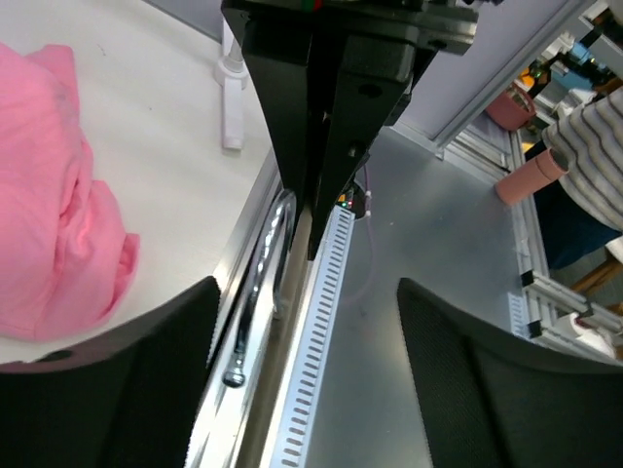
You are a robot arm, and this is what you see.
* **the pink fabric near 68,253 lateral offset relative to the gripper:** 25.2 cm to the left
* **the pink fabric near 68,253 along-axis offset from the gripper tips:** 15.6 cm
